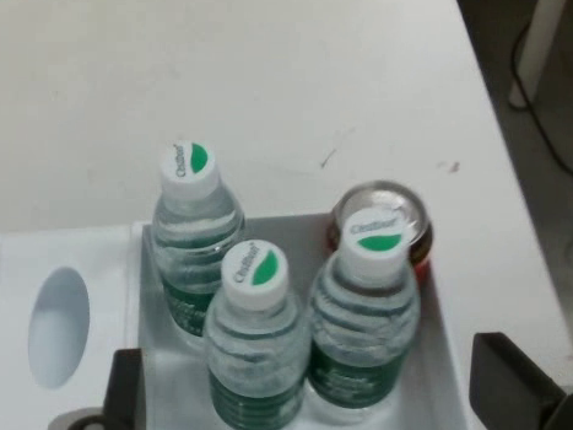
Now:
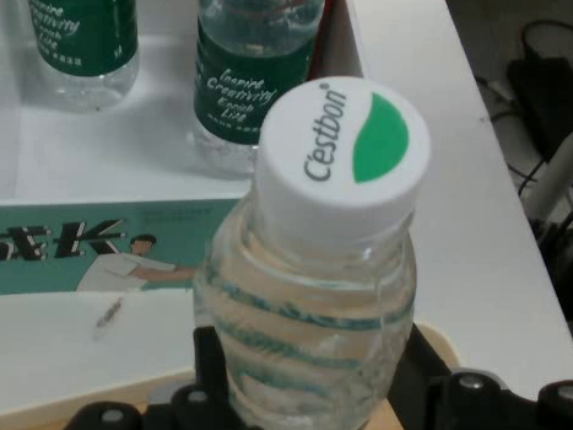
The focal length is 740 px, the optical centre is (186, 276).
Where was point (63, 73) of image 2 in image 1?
[193, 335]
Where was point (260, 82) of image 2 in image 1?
[363, 379]
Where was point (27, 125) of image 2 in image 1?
[162, 371]
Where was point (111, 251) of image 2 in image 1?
out of view
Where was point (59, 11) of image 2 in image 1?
[190, 306]
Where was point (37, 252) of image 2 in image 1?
out of view
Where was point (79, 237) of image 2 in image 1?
out of view
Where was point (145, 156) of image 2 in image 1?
hidden
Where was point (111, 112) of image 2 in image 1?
hidden
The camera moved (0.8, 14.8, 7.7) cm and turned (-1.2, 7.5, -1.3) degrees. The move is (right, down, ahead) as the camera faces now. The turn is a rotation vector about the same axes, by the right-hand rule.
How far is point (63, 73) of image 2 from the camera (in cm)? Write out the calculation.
Match in image 1: (193, 335)
Lens distortion: small
Corrected for the turn = (193, 335) rotated by (1.2, -7.5, 1.3) degrees = (95, 319)
Parallax in y = 319 - 73 = 246 px
Pixels from centre = 319 - 276 = 43 px
Depth = (focal length * move down - pixels from centre * move ahead) / parallax = (740 * 14.8 - 43 * 7.7) / 246 = (10952 - 331.1) / 246 = 10620.9 / 246 = 43.2 cm
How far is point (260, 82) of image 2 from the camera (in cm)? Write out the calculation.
Match in image 1: (363, 379)
Lens distortion: small
Corrected for the turn = (363, 379) rotated by (1.2, -7.5, 1.3) degrees = (261, 364)
Parallax in y = 364 - 82 = 282 px
Pixels from centre = 364 - 276 = 88 px
Depth = (focal length * move down - pixels from centre * move ahead) / parallax = (740 * 14.8 - 88 * 7.7) / 282 = (10952 - 677.6) / 282 = 10274.4 / 282 = 36.4 cm
